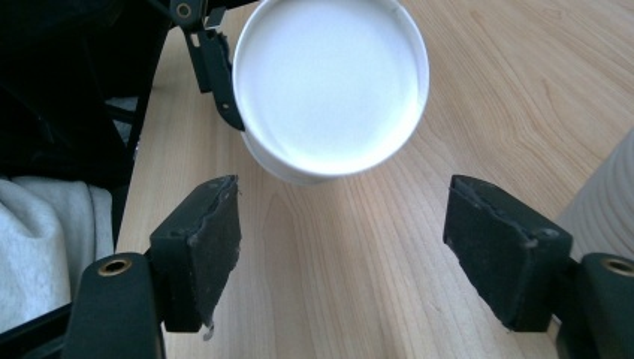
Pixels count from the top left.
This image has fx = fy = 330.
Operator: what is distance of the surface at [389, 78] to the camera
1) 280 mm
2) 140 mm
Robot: 2
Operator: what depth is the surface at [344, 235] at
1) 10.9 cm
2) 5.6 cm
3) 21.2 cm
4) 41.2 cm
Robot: 3
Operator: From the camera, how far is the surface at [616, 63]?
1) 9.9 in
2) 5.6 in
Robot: 1
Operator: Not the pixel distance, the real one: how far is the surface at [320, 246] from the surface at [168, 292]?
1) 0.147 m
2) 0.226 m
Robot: 1
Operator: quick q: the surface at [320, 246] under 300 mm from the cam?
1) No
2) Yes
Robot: 2
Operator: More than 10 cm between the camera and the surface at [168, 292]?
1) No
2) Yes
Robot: 1
